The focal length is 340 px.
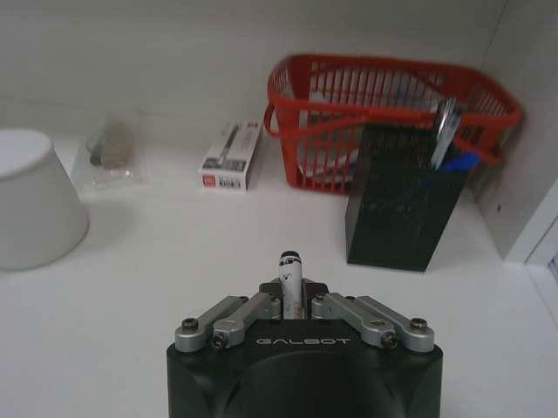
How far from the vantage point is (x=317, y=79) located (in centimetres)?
46.8

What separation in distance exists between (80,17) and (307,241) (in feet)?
1.538

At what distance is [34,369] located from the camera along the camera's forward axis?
0.234 m

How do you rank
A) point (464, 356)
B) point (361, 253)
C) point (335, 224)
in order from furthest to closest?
point (335, 224), point (361, 253), point (464, 356)

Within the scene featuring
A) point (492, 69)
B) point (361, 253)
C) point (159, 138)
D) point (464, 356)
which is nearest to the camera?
point (464, 356)

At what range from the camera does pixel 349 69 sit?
456mm

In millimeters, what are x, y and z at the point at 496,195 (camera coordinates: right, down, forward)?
(233, -17, 356)

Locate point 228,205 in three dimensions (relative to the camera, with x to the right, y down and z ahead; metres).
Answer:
(-0.051, -0.006, 0.381)

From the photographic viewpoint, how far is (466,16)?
40.7cm

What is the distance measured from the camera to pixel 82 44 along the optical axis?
517 millimetres

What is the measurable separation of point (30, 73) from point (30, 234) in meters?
0.425

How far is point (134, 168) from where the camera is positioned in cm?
43.0

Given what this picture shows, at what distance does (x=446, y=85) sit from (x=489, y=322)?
0.309m

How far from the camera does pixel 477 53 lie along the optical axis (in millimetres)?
429

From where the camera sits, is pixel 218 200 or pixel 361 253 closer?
pixel 361 253

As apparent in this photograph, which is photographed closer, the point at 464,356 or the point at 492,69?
the point at 464,356

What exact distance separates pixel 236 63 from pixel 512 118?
1.158 feet

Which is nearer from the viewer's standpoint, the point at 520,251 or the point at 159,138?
the point at 520,251

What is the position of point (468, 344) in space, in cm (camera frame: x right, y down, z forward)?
(14.7, 10.1, 25.7)

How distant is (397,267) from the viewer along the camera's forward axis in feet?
1.020

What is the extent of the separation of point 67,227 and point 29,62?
41.0 centimetres

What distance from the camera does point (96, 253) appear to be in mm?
320

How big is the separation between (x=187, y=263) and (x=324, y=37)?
34.4 centimetres
